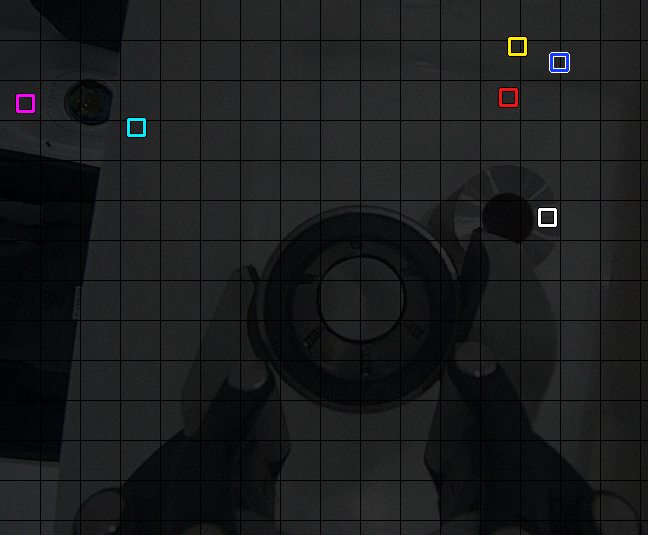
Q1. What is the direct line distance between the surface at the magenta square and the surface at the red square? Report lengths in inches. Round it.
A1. 18 inches

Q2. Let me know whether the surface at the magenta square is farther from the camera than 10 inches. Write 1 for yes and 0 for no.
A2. 1

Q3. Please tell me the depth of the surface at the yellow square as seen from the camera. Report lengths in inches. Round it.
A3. 7 inches

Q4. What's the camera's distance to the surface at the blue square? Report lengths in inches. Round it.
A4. 7 inches

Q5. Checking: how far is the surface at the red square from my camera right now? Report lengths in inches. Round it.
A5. 7 inches

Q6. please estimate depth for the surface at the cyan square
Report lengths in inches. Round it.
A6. 5 inches

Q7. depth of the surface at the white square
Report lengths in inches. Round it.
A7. 5 inches

